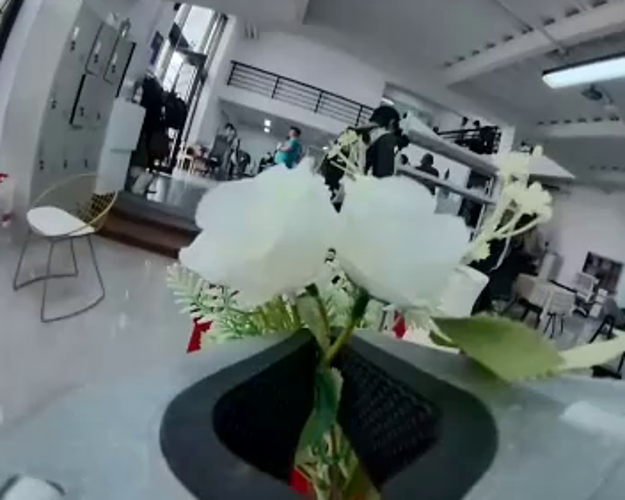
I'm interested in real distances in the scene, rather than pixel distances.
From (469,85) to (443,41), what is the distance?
3.193 ft

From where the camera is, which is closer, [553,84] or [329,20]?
[553,84]

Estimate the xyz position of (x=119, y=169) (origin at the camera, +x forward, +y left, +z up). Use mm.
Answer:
(2506, 2122, 804)

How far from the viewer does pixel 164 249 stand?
2.283m

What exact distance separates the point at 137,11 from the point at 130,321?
134.04 inches

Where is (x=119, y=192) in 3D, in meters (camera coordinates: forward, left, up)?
(2.690, 2.226, 0.585)

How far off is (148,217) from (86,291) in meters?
1.222

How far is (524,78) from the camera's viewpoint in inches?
84.40

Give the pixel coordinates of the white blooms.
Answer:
(327,240)

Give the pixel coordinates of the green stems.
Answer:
[327, 445]

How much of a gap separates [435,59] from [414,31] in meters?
0.600

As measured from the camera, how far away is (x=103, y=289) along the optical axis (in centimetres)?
157.3

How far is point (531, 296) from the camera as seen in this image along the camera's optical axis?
2703mm

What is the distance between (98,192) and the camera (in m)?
2.274

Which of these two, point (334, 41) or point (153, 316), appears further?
point (334, 41)

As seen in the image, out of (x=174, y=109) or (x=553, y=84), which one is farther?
(x=174, y=109)

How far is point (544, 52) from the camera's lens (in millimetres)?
1434

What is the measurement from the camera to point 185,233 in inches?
102.50

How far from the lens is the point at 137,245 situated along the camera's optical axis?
7.341 feet
